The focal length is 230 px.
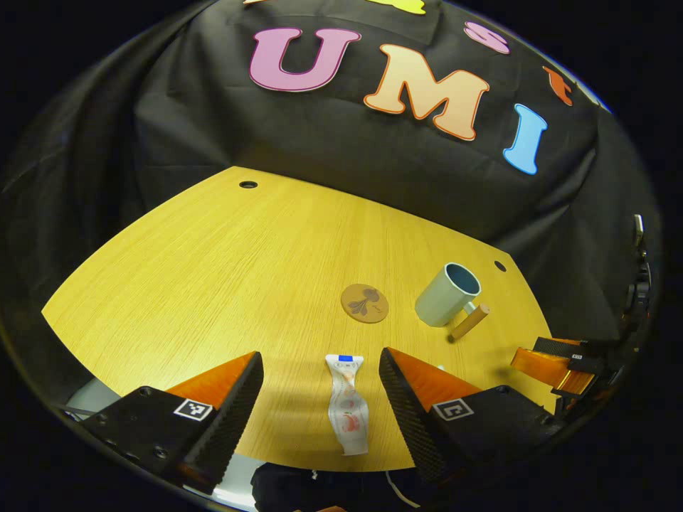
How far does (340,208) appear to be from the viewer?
0.614 m

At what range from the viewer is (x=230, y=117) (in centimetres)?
51.5

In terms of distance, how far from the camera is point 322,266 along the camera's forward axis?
1.324 ft

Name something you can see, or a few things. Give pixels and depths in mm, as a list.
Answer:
- white toothpaste tube [346, 402]: 206 mm
- pale blue cup [448, 294]: 305 mm
- round brown coaster [364, 303]: 357 mm
- wooden desktop [210, 284]: 296 mm

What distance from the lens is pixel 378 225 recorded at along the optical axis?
0.594m

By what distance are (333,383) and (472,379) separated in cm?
23.4

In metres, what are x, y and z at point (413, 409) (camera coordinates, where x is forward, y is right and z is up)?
(0.076, 0.034, -0.077)

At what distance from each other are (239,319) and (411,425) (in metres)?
0.259

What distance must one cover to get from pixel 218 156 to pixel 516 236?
1.132m

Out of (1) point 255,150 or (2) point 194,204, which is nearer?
(2) point 194,204

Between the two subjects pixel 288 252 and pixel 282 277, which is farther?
pixel 288 252

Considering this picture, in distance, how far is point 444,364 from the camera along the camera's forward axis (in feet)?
0.961

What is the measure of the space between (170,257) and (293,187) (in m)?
0.440

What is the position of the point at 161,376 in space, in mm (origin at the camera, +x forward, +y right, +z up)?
(163, -204, -158)

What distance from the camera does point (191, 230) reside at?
1.220 ft

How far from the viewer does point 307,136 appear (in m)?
0.574

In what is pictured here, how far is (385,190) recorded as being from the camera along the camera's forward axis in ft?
2.235
